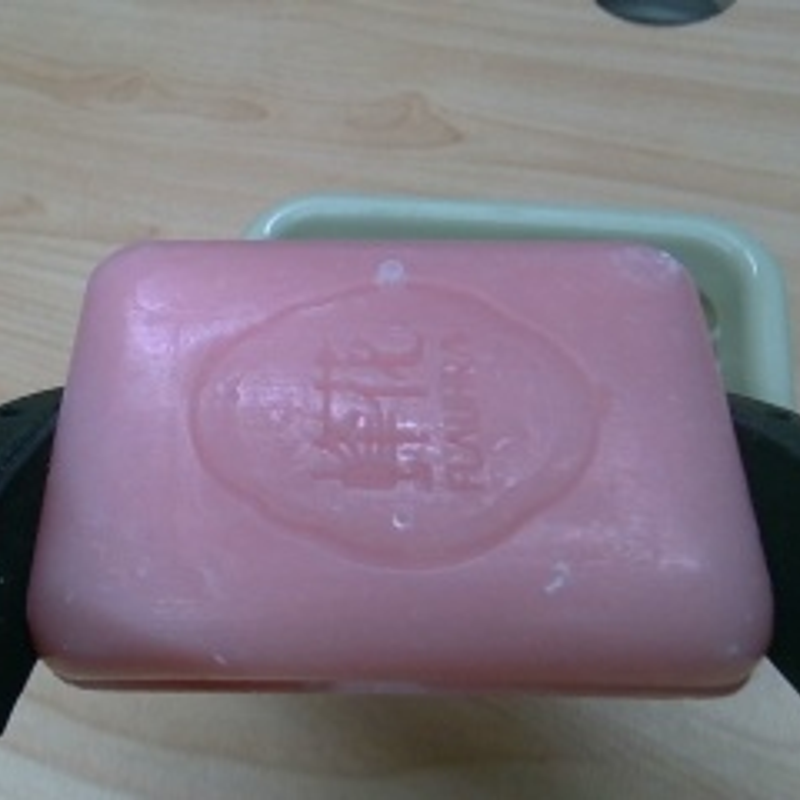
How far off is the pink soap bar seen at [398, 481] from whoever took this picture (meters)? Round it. 0.07 meters
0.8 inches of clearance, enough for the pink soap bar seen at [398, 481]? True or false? false
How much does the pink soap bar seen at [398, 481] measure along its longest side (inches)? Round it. 3 inches
